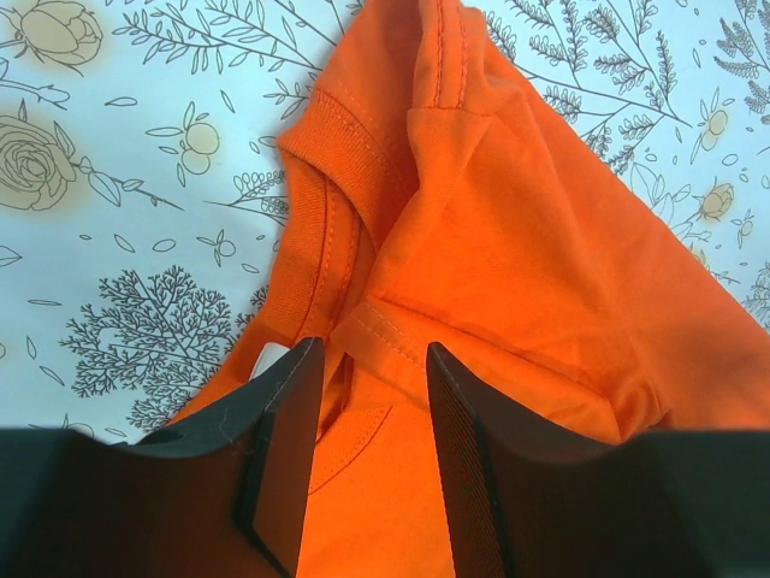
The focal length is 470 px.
- In which direction and by how much should the end effector translate sideways to align with the orange cloth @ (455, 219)? Reply in plain English.
- From here, 3 centimetres right.
- How far in front of the end effector tip, along its axis, is the orange cloth? Reply in plain English.
- About 5 centimetres.
